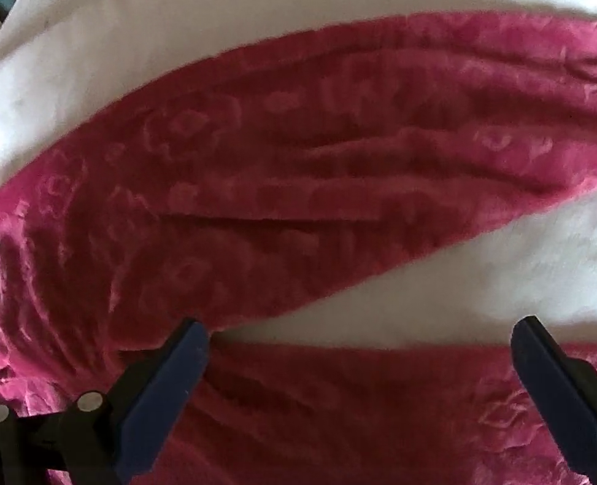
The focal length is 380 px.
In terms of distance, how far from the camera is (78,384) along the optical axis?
319 mm

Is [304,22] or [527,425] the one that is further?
[304,22]

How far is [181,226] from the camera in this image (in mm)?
312

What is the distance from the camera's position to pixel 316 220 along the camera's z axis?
286 mm

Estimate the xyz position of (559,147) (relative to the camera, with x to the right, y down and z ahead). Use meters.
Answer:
(0.207, -0.075, 0.243)

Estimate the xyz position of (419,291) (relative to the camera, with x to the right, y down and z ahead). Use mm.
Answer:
(91, 38, 277)

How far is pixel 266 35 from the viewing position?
0.338 metres

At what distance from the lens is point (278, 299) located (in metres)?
0.285

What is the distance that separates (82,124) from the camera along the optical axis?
0.345 meters

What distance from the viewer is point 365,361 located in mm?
272

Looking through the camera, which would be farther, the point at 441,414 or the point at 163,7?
the point at 163,7

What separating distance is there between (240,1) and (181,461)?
0.461 m

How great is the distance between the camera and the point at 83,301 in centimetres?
32.5

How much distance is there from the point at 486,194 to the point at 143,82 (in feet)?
1.162

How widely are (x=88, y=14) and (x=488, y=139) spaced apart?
1.763 feet

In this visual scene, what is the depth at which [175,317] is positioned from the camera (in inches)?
10.92

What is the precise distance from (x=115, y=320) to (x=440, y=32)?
38.1 centimetres

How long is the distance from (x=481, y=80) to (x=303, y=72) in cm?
15.9

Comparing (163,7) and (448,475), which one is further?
(163,7)

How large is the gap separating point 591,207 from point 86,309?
1.540 ft

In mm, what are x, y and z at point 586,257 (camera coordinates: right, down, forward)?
(237, 17, 250)
